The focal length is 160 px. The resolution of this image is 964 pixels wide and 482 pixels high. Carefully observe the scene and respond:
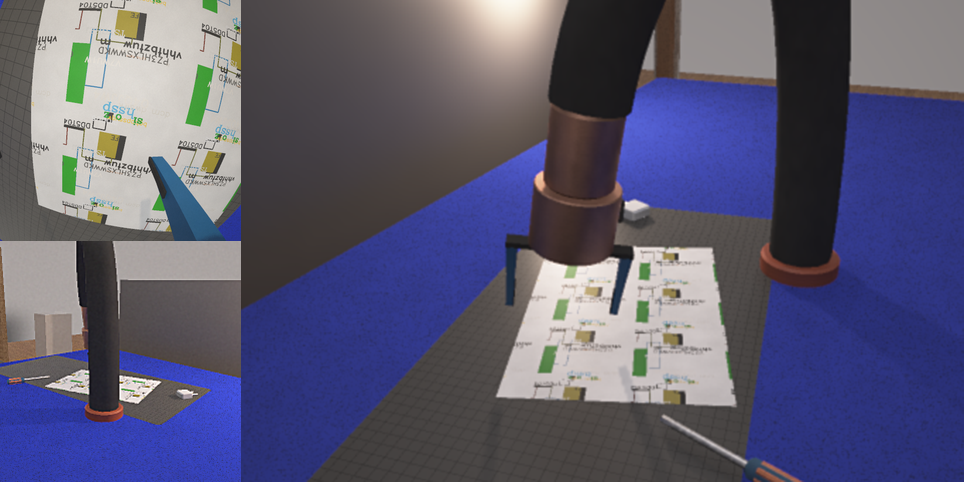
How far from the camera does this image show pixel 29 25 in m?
0.09

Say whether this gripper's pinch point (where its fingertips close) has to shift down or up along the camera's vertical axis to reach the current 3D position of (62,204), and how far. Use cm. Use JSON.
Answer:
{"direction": "down", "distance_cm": 6.5}

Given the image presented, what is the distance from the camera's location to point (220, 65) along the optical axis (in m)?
0.09

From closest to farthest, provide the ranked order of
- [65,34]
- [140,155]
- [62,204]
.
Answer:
[65,34] < [140,155] < [62,204]

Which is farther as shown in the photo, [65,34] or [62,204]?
[62,204]

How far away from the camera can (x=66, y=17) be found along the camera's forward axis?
0.297ft

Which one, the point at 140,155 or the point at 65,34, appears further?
the point at 140,155

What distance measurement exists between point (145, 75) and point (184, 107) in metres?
0.04

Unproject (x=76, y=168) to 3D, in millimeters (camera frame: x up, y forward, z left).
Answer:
(-40, 123, 36)

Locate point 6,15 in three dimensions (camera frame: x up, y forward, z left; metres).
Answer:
(0.094, 0.089, 0.098)

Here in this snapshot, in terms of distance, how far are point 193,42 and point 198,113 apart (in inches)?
1.98

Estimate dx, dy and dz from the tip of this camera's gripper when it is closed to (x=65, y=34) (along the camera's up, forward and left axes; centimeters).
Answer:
(8.4, 0.9, 0.7)

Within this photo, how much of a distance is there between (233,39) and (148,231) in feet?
0.65

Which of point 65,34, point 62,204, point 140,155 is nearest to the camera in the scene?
point 65,34

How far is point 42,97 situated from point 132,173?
93mm

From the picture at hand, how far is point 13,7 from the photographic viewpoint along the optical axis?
8.7 centimetres

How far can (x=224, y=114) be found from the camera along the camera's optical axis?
103mm

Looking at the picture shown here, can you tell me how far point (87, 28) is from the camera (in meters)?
0.09

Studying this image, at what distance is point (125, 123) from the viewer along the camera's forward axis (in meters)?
0.11

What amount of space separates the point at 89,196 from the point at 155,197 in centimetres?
6.0

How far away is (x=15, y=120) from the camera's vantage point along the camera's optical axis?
0.12 meters

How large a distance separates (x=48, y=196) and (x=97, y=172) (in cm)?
6.7

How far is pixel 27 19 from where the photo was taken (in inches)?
3.57

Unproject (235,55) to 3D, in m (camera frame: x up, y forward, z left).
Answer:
(0.049, 0.090, -0.089)

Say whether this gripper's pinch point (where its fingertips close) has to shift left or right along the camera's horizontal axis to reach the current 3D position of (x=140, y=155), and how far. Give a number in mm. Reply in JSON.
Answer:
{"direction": "right", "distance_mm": 46}
